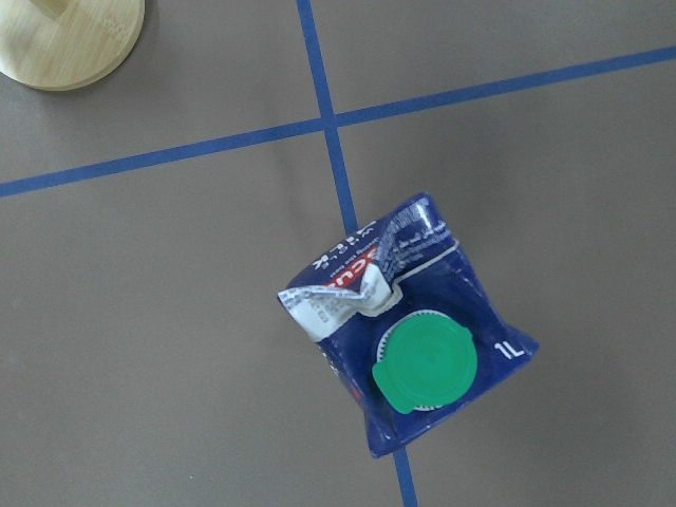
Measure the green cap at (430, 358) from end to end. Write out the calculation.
True span ≈ 3.5 cm
Opposite edges: (372, 372), (474, 349)
Span in the image = √((474 - 372)² + (372 - 349)²) = 105 px
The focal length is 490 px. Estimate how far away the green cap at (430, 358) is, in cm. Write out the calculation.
Distance = focal length × true span / span in the image = 490 × 3.5 / 105 = 16.3 cm
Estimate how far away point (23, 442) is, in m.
0.353
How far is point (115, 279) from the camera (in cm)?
35.8
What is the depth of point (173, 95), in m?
0.365
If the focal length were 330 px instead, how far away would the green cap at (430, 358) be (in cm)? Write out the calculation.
Distance = focal length × true span / span in the image = 330 × 3.5 / 105 = 11.0 cm
